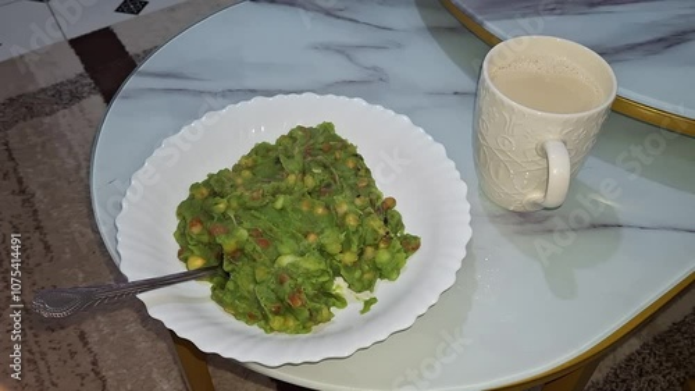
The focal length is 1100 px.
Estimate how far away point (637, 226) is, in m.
0.83
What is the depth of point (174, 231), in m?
0.78
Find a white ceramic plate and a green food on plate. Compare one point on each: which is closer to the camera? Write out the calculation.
White ceramic plate: at (235, 138), depth ~ 84.1 cm
Green food on plate: at (293, 231), depth ~ 74.1 cm
Comparison: 74.1 < 84.1
Answer: green food on plate
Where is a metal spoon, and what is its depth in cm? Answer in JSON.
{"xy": [106, 292], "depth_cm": 72.4}
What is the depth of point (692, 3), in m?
0.97
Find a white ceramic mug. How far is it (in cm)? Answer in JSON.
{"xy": [538, 118], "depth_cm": 74.3}
